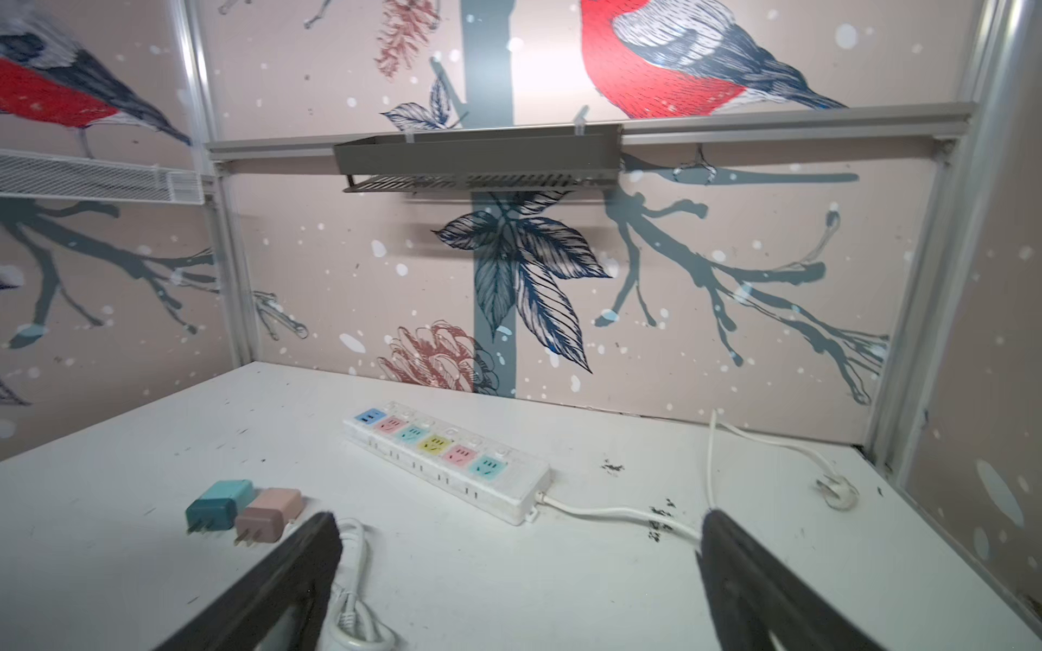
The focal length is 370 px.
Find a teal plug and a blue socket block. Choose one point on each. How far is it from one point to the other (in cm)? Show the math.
Teal plug: at (211, 514), depth ≈ 37.1 cm
Blue socket block: at (486, 466), depth ≈ 42.8 cm
Offset across the image ≈ 27.5 cm
Depth offset = 42.8 − 37.1 = 5.7 cm
Distance = √(offset across the image² + depth offset²) = √(27.5² + 5.7²) = 28.1 cm
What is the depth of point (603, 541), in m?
0.37
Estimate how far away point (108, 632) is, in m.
0.28
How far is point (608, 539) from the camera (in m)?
0.37
